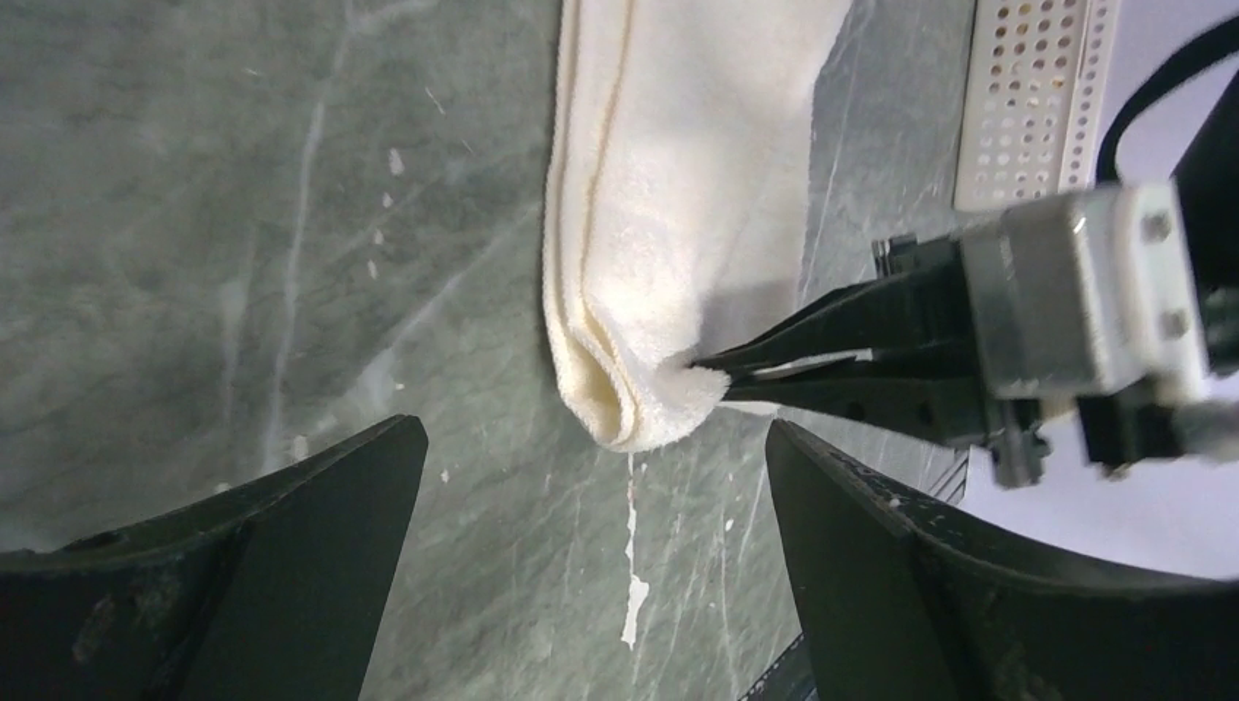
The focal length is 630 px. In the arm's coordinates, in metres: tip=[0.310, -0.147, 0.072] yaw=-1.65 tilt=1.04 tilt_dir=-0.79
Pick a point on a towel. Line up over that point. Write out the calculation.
Towel: at (685, 76)
Where the gripper would land: (429, 383)
Offset right in the image ~ 0.108 m
Offset up in the image ~ 0.108 m
Image right, in the arm's axes = (cos(yaw), sin(yaw)) = (cos(-1.65), sin(-1.65)) = (-0.079, -0.997)
Image up, in the arm's axes = (-sin(yaw), cos(yaw)) = (0.997, -0.079)
Move = offset right * image right + offset up * image up = 0.108 * (-0.079, -0.997) + 0.108 * (0.997, -0.079) = (0.099, -0.116) m
Goal = tip + move = (0.310, -0.147) + (0.099, -0.116) = (0.409, -0.263) m
Distance to move = sqrt(0.099**2 + (-0.116)**2) = 0.153 m
Lined up already (within 0.02 m)? 0.153 >= 0.02, so no
